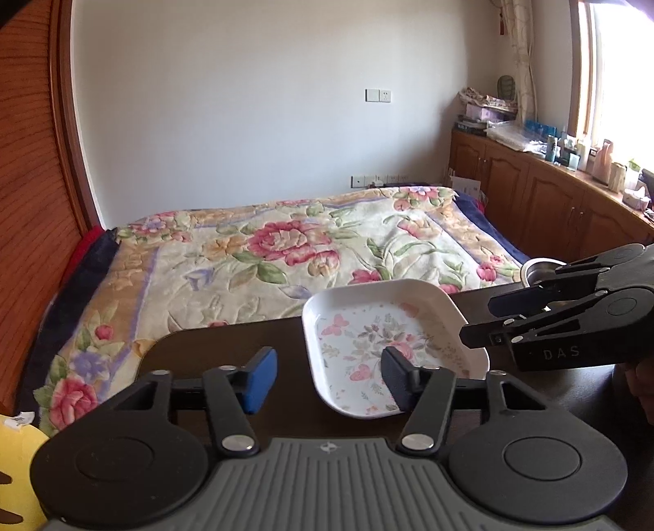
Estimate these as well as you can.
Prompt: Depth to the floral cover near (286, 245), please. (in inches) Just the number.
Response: 36.5

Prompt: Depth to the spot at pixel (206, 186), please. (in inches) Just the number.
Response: 68.4

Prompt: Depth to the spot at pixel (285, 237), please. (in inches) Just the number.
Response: 38.0

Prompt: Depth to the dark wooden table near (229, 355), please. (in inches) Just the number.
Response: 10.2

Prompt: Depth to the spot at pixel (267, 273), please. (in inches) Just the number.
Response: 31.8

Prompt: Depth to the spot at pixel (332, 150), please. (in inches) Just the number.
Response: 70.9

